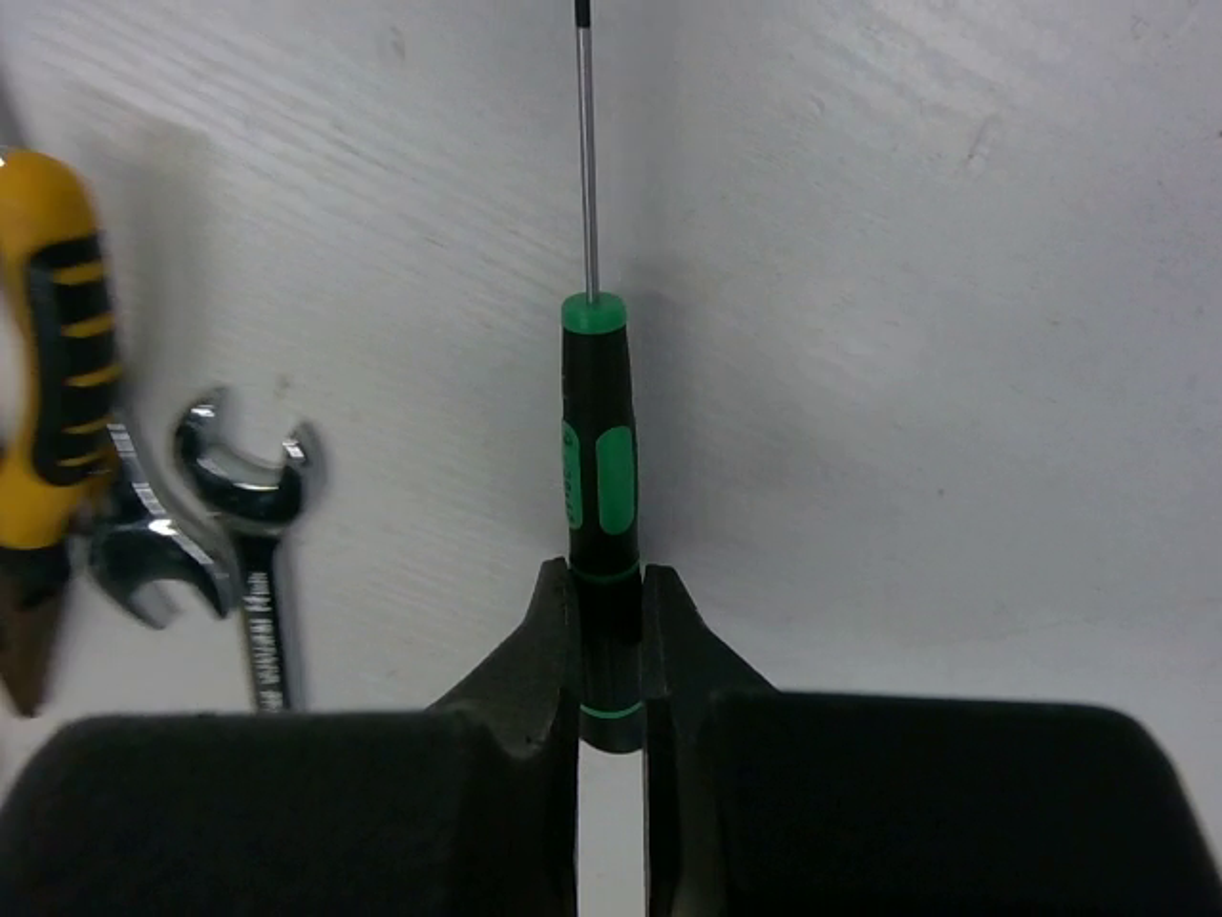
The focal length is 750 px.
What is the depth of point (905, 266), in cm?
12.2
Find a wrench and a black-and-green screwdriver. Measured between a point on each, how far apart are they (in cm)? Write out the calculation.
Wrench: at (252, 497), depth ≈ 15.4 cm
Black-and-green screwdriver: at (600, 425), depth ≈ 12.3 cm
Offset across the image ≈ 7.4 cm
Depth offset = 15.4 − 12.3 = 3.1 cm
Total distance = √(offset across the image² + depth offset²) = √(7.4² + 3.1²) = 8.0 cm
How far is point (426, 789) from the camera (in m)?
0.03
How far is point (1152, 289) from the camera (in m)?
0.12
